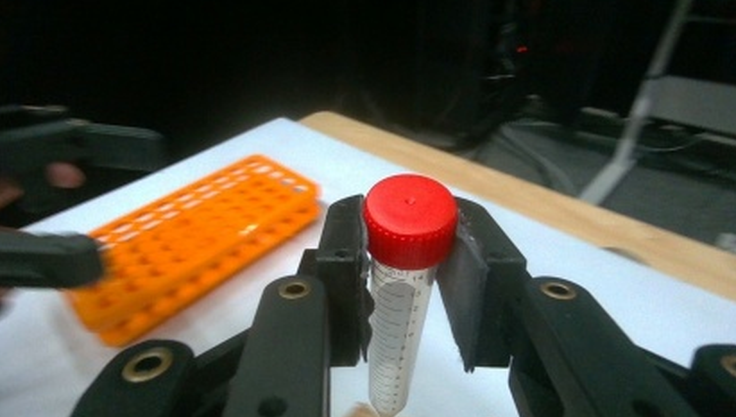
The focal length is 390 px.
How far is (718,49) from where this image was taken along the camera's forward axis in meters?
1.439

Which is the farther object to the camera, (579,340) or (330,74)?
(330,74)

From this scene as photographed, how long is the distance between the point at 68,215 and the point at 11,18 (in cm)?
67.2

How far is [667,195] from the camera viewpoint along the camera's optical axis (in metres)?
1.453

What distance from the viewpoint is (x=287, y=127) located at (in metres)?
0.653

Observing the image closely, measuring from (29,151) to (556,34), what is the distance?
2.001m

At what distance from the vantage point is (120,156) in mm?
232

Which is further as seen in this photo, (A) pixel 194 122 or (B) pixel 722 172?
(B) pixel 722 172

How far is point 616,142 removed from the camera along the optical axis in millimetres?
1786

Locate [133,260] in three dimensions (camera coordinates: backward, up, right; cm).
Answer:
(-34.7, -4.7, -21.1)

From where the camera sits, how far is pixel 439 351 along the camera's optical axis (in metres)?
0.314

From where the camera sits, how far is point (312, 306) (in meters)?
0.064

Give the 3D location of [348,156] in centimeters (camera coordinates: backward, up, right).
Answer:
(-56.8, 7.6, -2.9)

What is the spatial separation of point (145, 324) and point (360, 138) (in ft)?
1.388

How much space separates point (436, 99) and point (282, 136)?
45.55 inches

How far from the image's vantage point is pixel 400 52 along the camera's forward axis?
1.615 metres

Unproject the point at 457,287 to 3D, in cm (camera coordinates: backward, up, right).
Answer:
(-8.4, -1.7, 1.9)

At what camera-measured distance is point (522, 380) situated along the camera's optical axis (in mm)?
70

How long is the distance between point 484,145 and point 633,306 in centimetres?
156.3

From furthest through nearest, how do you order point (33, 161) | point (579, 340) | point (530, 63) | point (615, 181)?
1. point (530, 63)
2. point (615, 181)
3. point (33, 161)
4. point (579, 340)

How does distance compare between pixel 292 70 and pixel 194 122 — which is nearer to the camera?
pixel 194 122

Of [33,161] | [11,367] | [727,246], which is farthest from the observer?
[727,246]

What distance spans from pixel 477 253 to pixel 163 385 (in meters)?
0.055
